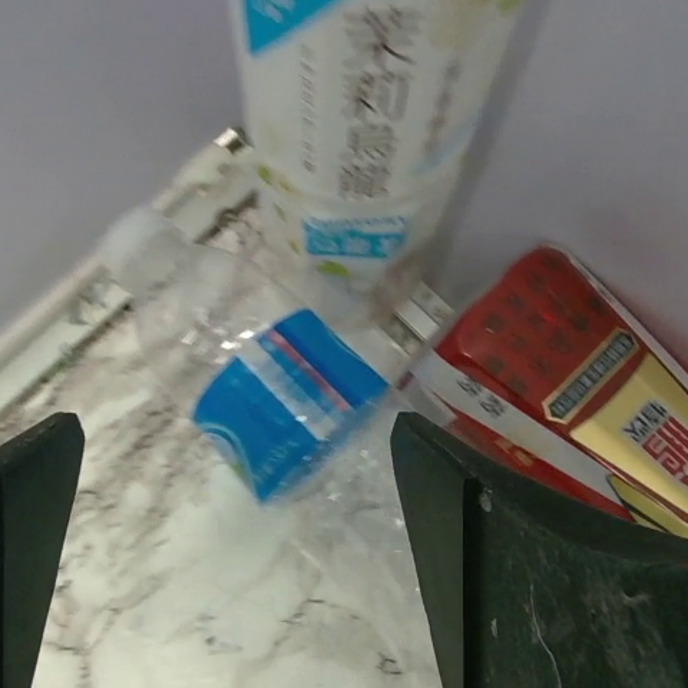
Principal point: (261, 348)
Suppose the fingertips of the gripper sit at the origin. Along the camera axes, x right, y up, z backward, where is the bottle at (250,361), in mm?
[3, 14, -52]
Give the coordinates of the blue label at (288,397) relative to where the fingertips meet when the gripper is closed, in mm, camera axes x right, y up, z backward.
[16, 3, -48]
